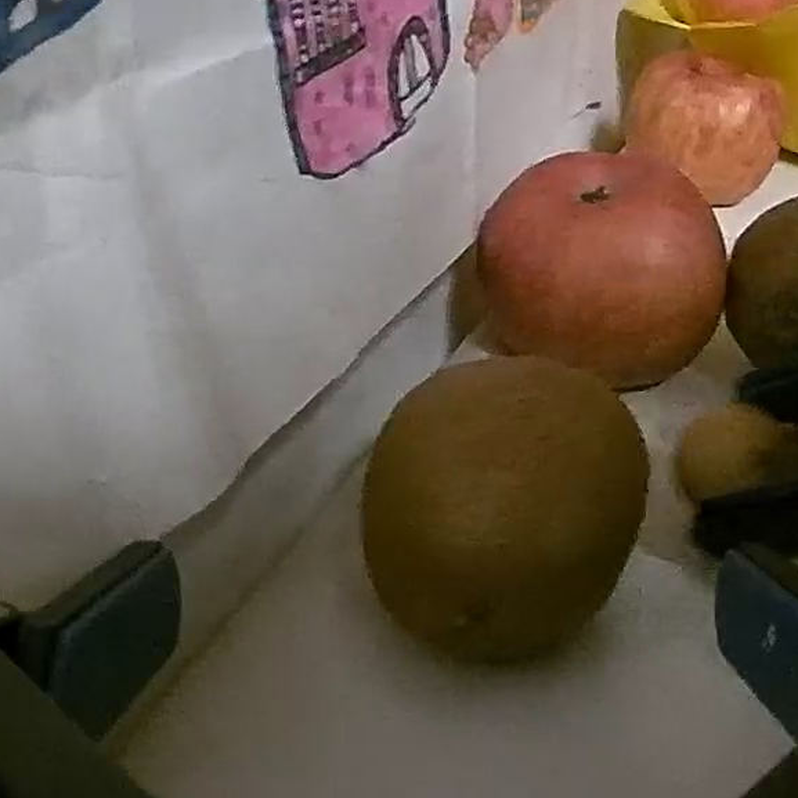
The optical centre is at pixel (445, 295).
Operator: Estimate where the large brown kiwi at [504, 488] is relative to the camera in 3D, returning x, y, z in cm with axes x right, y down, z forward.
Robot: (1.0, 3.2, 18.2)
